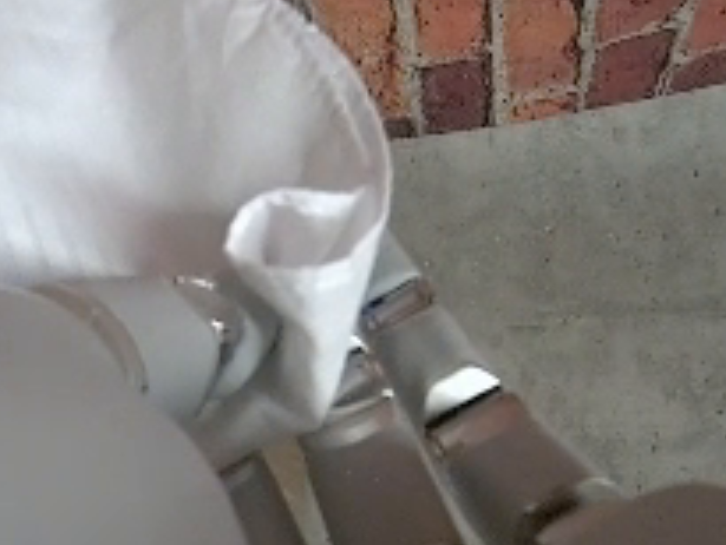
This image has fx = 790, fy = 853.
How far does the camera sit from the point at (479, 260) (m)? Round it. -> approximately 0.91 m
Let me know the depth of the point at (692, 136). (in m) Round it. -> approximately 0.92 m
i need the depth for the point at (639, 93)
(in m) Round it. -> approximately 0.83 m
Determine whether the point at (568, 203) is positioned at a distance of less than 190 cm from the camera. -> yes
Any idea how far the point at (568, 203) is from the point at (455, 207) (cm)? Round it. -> approximately 11 cm
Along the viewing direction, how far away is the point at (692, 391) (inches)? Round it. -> approximately 33 in
